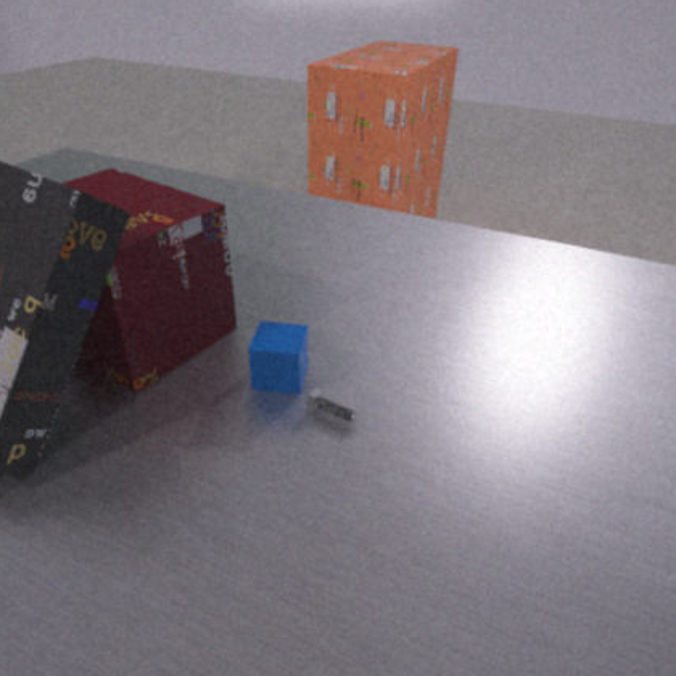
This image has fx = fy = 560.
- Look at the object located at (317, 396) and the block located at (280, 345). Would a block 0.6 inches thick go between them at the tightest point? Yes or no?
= no
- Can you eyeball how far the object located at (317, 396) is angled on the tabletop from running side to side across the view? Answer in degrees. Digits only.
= 31
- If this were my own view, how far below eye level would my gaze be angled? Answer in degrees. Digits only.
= 35
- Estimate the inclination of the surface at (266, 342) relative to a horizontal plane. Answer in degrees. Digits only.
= 1
